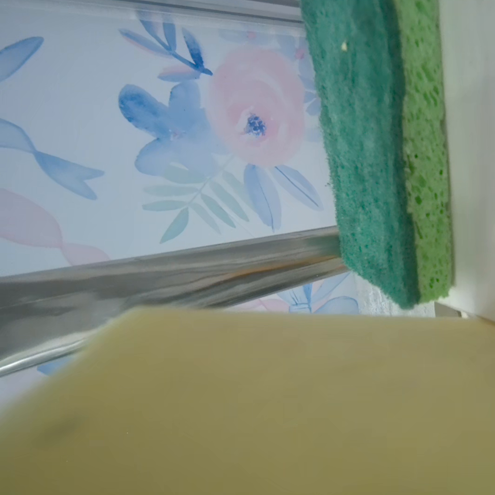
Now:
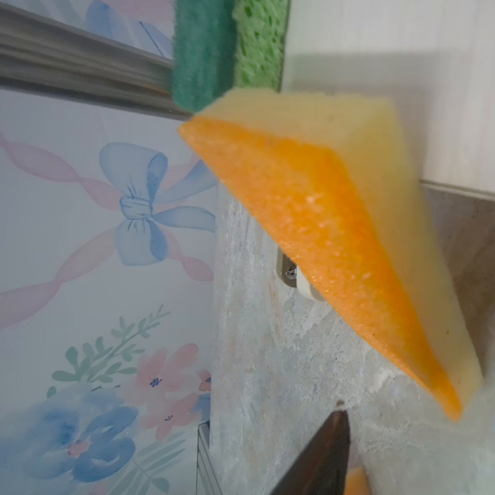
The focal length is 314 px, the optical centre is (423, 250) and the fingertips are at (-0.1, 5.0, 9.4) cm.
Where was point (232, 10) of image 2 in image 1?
[406, 205]
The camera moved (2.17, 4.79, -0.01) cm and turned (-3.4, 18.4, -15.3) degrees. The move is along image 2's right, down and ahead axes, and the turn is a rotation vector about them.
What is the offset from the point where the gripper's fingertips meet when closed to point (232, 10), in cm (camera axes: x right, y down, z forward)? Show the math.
In image 1: (406, 205)
Lens distortion: small
Corrected for the turn = (406, 205) rotated by (3.4, -18.4, 15.3) degrees = (316, 165)
Disparity in y = 165 − 10 = 155 px
Pixels from centre = 165 − 250 = -85 px
Depth = (focal length × move down − pixels from centre × move ahead) / disparity = (314 × 4.79 − (-85) × (-0.01)) / 155 = (1504.06 − 0.85) / 155 = 1503.21 / 155 = 9.7 cm
Right of the camera ≈ -5.9 cm
Down from the camera ≈ -7.0 cm
Offset = (right, down, depth) − fingertips = (-5.9, -7.0, 9.7) − (-0.1, 5.0, 9.4) = (-5.8, -12.0, 0.3) cm
Between the fingers? no
